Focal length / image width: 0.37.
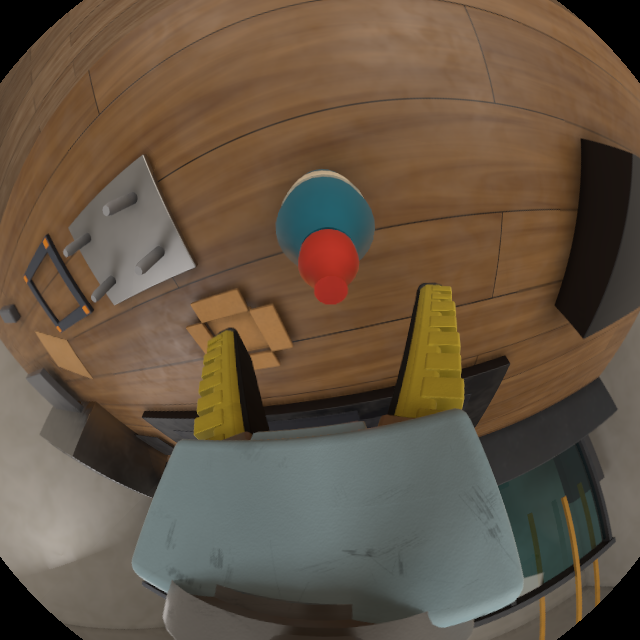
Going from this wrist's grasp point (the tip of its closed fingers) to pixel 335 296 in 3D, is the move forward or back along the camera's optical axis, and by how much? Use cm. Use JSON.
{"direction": "back", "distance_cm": 5.5}

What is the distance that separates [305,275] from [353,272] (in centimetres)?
1.9

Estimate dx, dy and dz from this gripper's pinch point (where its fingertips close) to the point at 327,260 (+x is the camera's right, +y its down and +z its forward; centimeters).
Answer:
(-0.2, -2.6, -5.4)

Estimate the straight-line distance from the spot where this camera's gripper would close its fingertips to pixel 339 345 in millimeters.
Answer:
229

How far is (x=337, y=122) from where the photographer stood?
0.576 ft

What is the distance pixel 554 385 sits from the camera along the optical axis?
53.3cm

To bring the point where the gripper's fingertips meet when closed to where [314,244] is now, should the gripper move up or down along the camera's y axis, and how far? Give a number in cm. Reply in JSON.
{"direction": "up", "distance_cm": 3.4}

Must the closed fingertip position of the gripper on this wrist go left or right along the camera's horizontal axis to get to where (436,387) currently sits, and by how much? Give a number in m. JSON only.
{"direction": "right", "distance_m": 0.030}

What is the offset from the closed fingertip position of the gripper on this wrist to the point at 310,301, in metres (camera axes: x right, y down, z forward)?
(-0.017, -0.028, 0.172)

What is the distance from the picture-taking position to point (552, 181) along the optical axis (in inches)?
6.99

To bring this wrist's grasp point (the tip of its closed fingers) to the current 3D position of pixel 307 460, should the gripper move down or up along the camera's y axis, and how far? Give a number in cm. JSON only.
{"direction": "down", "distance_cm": 2.5}

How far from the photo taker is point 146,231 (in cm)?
22.9

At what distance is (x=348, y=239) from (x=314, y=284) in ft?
0.095

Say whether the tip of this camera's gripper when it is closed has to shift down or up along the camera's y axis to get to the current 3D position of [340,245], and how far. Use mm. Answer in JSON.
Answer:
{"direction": "up", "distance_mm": 33}

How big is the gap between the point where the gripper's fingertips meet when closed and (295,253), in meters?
0.046

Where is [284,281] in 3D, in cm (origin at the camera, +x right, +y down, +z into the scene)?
(-4.4, -4.8, 29.3)

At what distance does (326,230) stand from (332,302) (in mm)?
34

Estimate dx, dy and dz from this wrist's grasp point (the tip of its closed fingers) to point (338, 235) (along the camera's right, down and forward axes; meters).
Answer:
(0.003, -0.039, -0.046)

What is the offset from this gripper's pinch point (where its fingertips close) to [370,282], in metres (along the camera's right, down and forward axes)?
(0.059, -0.051, 0.154)

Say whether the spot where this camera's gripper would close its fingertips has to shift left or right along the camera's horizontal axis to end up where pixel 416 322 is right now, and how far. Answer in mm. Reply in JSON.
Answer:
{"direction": "right", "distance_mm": 37}
